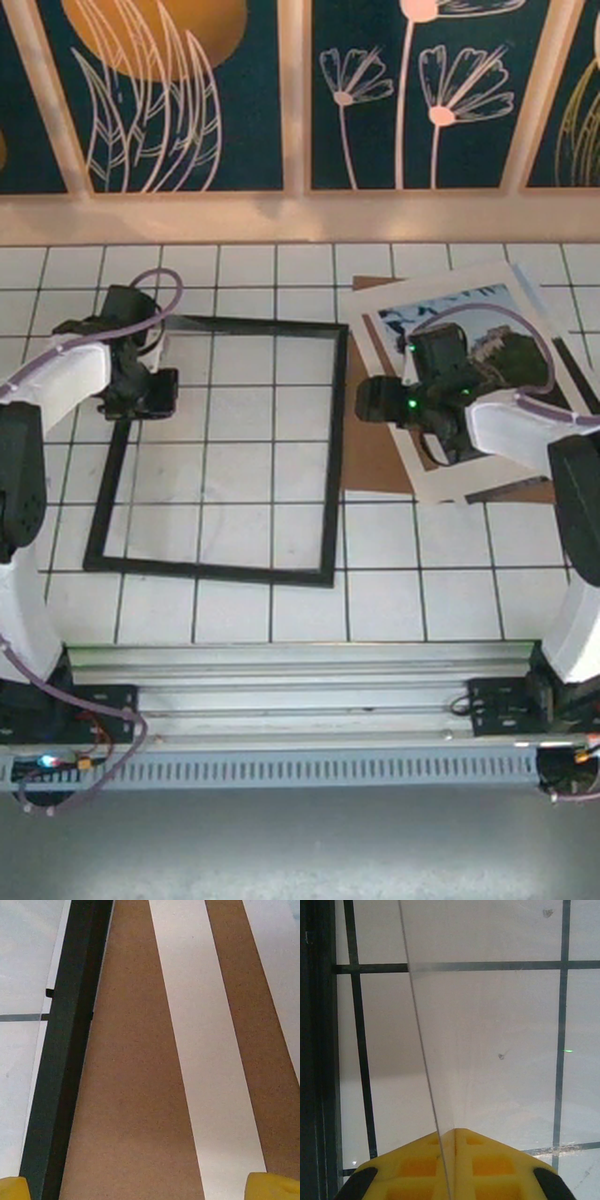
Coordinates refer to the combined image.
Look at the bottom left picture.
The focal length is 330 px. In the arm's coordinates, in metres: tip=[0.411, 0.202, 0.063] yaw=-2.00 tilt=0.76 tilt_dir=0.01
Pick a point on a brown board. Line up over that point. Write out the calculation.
Brown board: pixel (137, 1119)
Where the gripper would land: (177, 1175)
Offset right in the picture ≈ -0.018 m
Offset up in the picture ≈ 0.024 m
Picture right, in the arm's axes = (cos(yaw), sin(yaw)) = (cos(-2.00), sin(-2.00)) = (-0.416, -0.909)
Picture up, in the arm's axes = (-sin(yaw), cos(yaw)) = (0.909, -0.416)
Move = offset right × picture right + offset up × picture up = -0.018 × (-0.416, -0.909) + 0.024 × (0.909, -0.416) = (0.029, 0.006) m
New position = tip + move = (0.411, 0.202) + (0.029, 0.006) = (0.440, 0.208) m
Length of the move = √(0.029² + 0.006²) = 0.030 m
Lined up already (within 0.02 m)? 0.030 ≥ 0.02, so no
